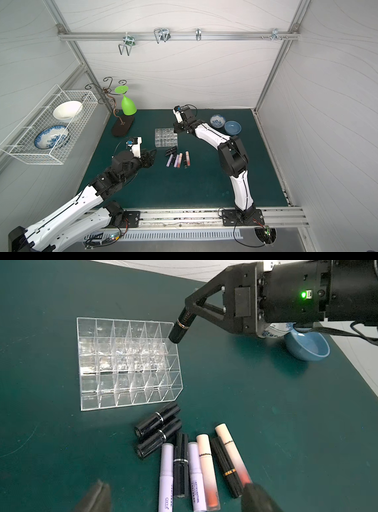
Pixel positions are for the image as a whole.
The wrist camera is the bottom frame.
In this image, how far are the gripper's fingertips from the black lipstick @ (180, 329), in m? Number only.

0.221

